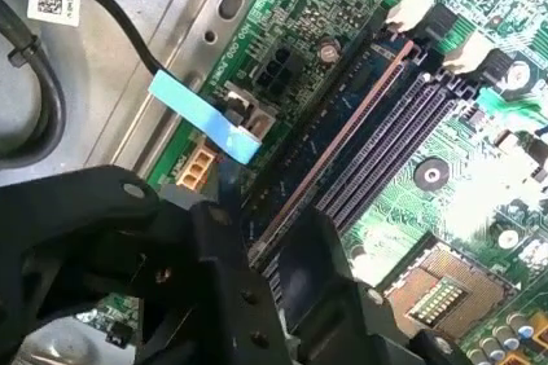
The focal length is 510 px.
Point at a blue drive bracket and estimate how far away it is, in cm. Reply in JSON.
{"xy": [232, 140], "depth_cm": 14.5}
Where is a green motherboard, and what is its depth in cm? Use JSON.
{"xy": [489, 238], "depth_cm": 18.5}
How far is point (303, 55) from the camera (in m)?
0.15
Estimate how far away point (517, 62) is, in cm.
15.4
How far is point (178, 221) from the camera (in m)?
0.11
